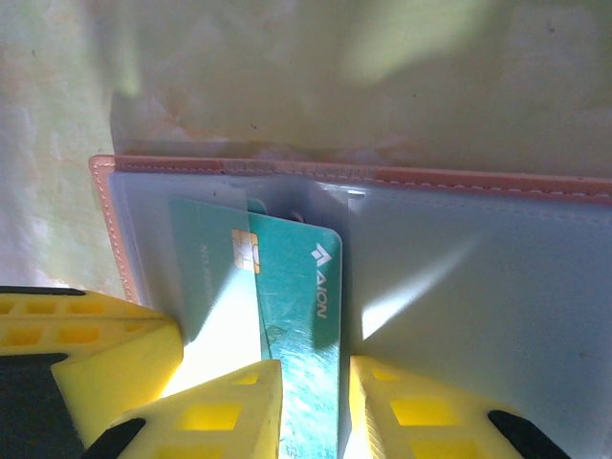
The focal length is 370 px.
- To move the teal card near (302, 287) onto the spot of the translucent pocket near (205, 258) by the shortest path, which way does it go in the image, right or left?
- Left
- If the wrist camera rolled 180 degrees about its lens axis, on which side of the teal card near (302, 287) would the translucent pocket near (205, 258) appear, right or left?
- Right
